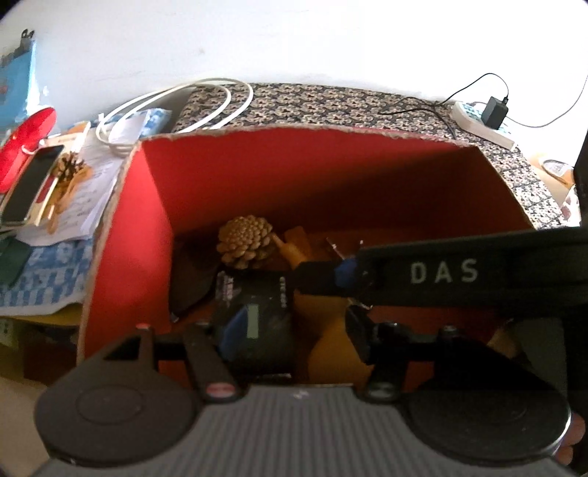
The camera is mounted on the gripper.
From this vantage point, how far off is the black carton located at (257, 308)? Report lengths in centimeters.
About 20.7 cm
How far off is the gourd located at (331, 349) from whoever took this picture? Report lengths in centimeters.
About 17.3 cm
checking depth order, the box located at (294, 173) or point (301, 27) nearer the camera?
The box located at (294, 173)
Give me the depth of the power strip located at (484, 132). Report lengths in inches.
About 18.1 in
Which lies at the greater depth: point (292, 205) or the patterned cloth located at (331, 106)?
The patterned cloth located at (331, 106)
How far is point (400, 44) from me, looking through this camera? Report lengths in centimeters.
About 42.8 cm
